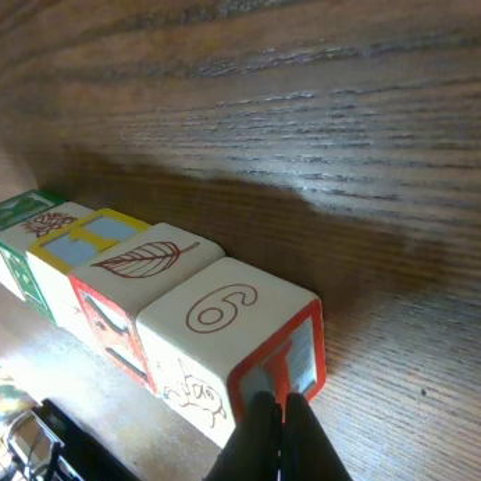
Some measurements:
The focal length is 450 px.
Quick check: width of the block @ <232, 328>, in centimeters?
About 4.3 centimeters.

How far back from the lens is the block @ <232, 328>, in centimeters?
About 9.2 centimeters.

